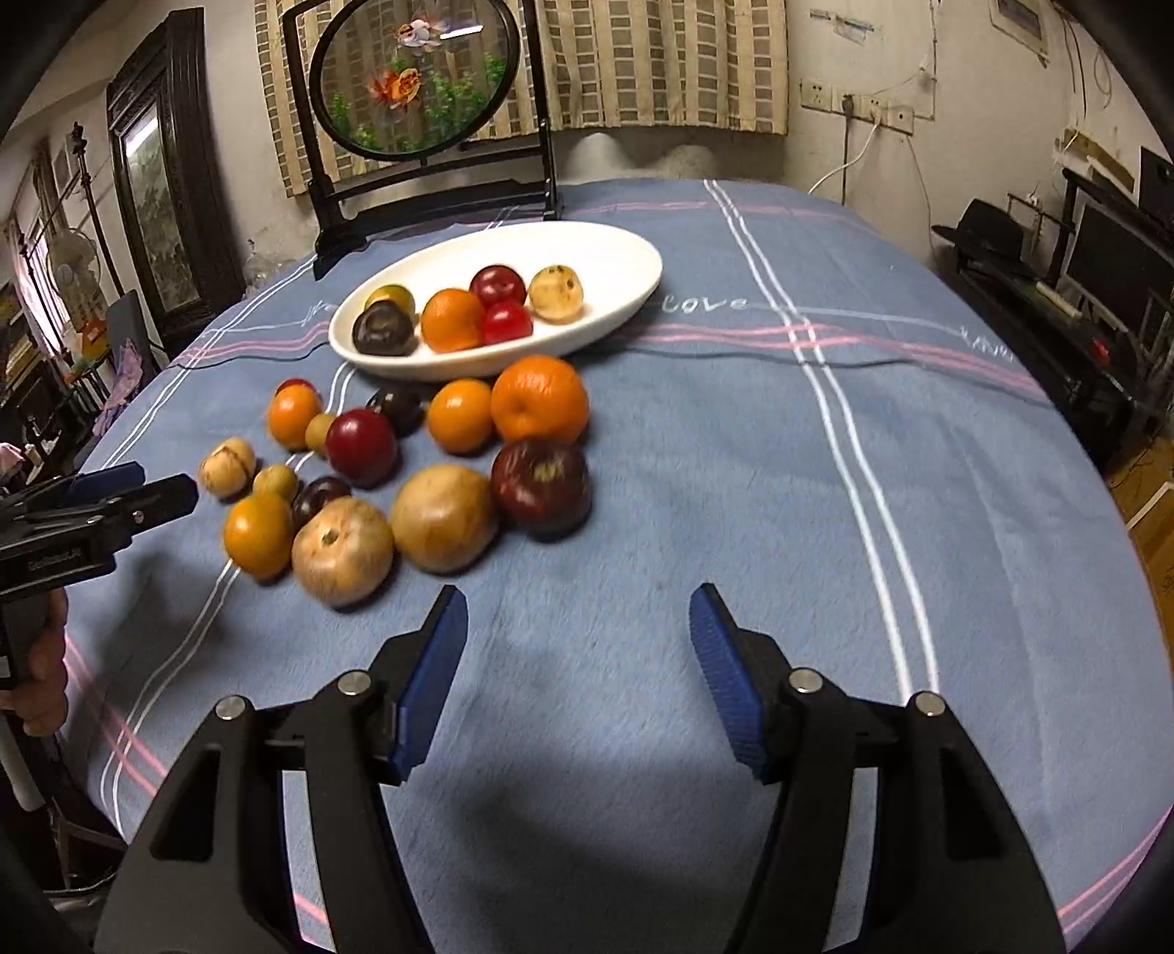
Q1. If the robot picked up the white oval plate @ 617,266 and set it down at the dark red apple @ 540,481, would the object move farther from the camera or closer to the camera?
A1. closer

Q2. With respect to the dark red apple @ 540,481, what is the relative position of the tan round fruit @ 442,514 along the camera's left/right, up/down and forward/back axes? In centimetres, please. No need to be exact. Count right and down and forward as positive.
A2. -4, 1, -1

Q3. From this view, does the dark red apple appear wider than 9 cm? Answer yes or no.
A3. no

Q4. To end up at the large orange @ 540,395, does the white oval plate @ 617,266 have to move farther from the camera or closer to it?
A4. closer

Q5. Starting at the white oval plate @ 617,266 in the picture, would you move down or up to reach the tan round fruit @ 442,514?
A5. down

